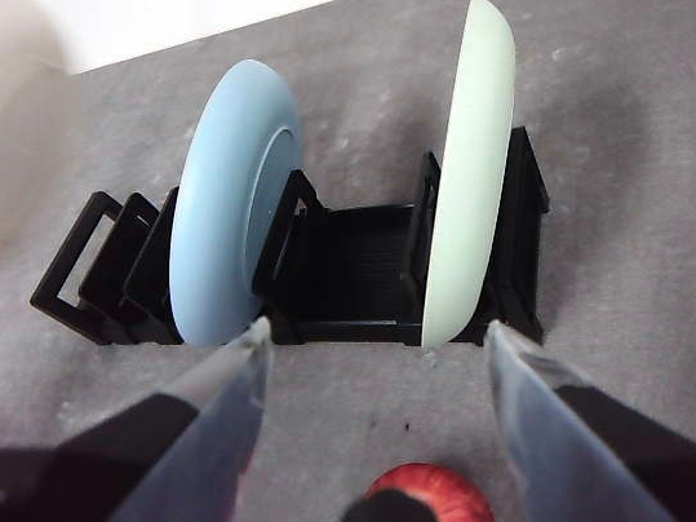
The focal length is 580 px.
Taken left-right from the claw, the rack at (346, 260) is located 27 mm to the left.
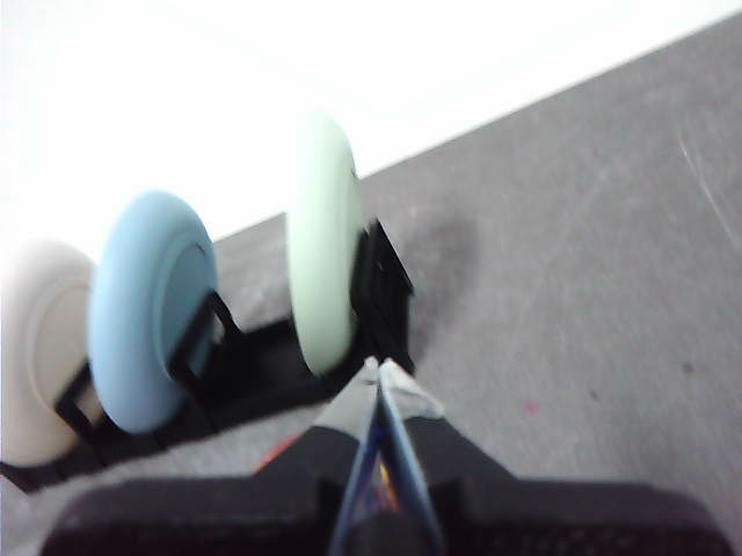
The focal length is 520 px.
Taken left-right from the claw, the green plate at (322, 249) is located 35 mm to the left.
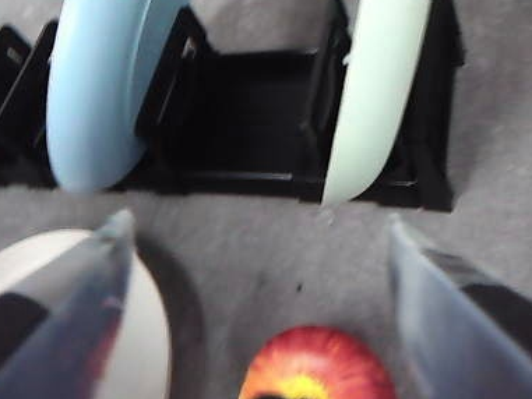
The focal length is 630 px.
Taken left-right from the claw, the rack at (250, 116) is located 7 mm to the left.
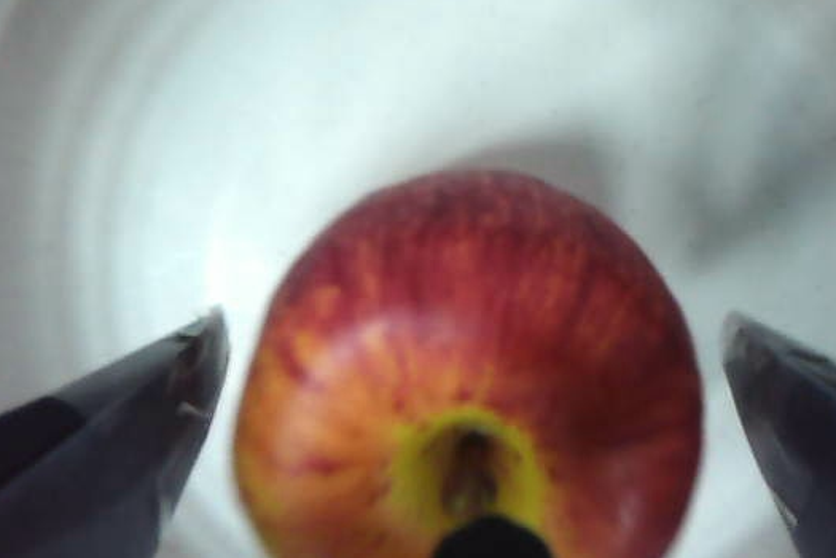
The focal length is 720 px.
Taken left-right from the claw, the pale cream yellow plate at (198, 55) is located 57 mm to the left.
